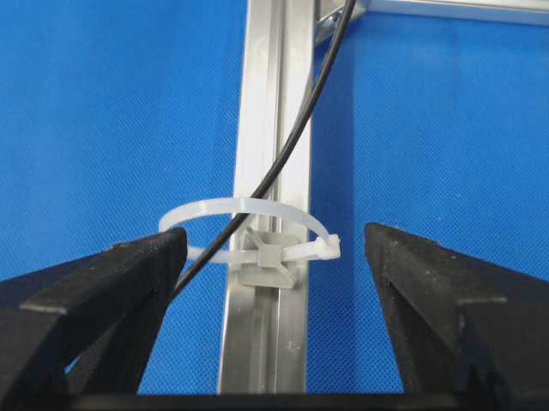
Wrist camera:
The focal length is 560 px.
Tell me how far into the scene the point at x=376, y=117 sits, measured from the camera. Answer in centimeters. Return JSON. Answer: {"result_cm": 26.1}
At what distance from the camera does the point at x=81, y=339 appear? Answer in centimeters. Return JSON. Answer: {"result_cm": 9.7}
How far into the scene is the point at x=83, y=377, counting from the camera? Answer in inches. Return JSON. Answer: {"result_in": 4.7}
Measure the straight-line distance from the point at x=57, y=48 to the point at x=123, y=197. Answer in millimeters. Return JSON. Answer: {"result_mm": 87}
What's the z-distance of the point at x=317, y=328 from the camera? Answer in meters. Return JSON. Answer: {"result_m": 0.222}
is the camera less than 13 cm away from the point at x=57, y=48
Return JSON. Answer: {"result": false}
